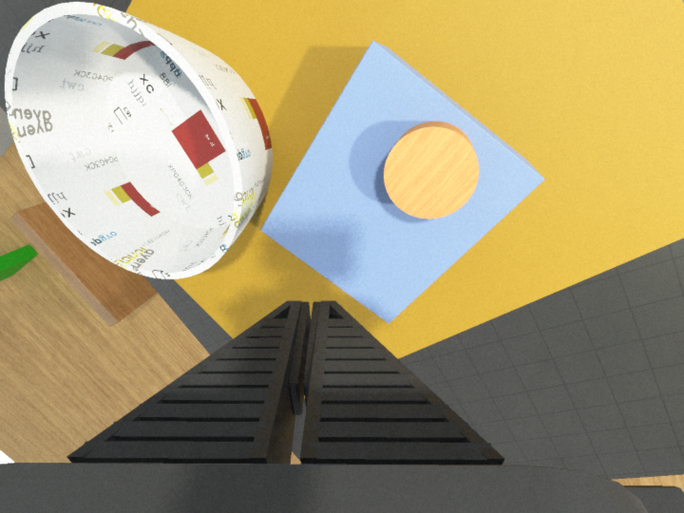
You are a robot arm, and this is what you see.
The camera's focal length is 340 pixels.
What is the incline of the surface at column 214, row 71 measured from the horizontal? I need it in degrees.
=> roughly 80°
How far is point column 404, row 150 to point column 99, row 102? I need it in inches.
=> roughly 8.5 in
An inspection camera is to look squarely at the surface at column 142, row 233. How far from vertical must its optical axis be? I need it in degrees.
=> roughly 80°
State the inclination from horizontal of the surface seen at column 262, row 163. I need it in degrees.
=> roughly 79°
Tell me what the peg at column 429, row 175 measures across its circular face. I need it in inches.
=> roughly 1.6 in
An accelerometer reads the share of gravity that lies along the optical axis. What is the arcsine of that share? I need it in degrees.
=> roughly 59°
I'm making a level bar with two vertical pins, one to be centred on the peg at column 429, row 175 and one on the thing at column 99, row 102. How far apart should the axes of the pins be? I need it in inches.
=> roughly 6.5 in
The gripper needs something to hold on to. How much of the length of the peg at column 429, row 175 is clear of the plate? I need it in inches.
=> roughly 0.8 in
